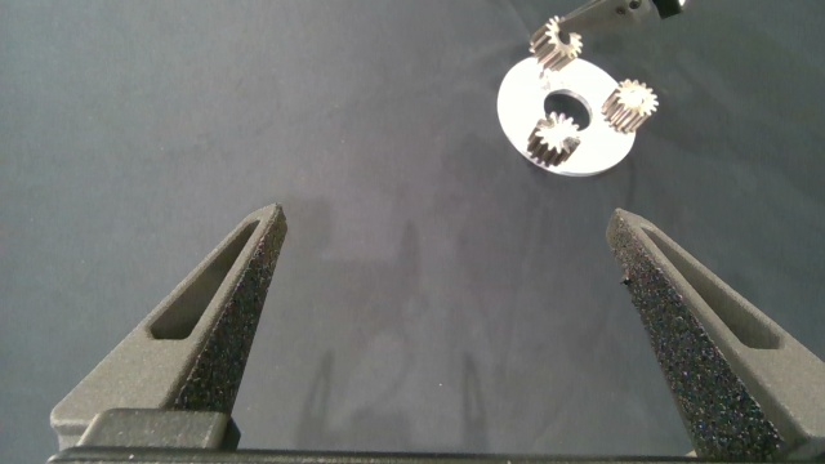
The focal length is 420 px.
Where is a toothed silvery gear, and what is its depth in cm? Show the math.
Location: (628, 107)
Edge pixels: (613, 93), (645, 119)
Span in pixels = √((645 - 613)² + (119 - 93)²) = 41 px
Real span ≈ 2.2 cm
Distance = focal length · real span / span in pixels = 420 · 2.2 / 41 = 22.5 cm
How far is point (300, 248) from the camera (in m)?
0.33
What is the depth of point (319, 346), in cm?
30.8
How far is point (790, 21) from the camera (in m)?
0.51
